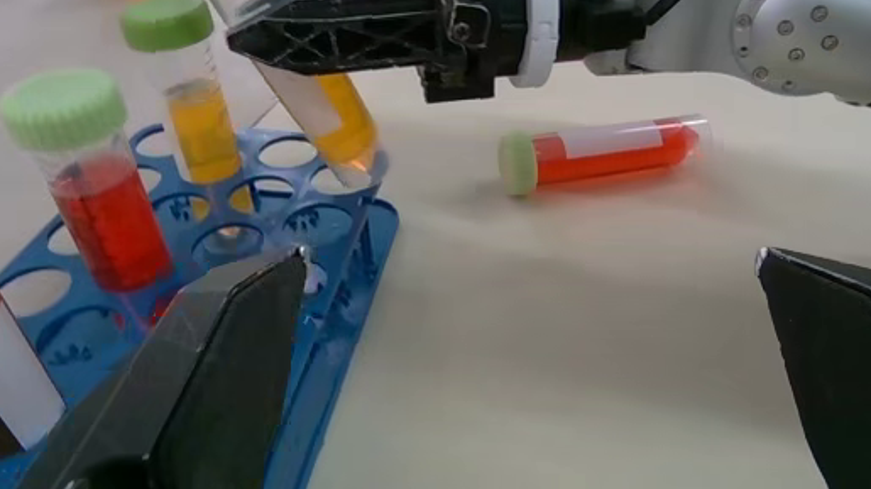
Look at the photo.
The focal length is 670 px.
Measured across, the orange-red tube comes to 28 millimetres.
The estimated depth of the green cap from the camera is 250 millimetres.
The distance of the orange-red tube from the green cap is about 219 millimetres.
The longest visible dimension of the orange-red tube is 113 millimetres.
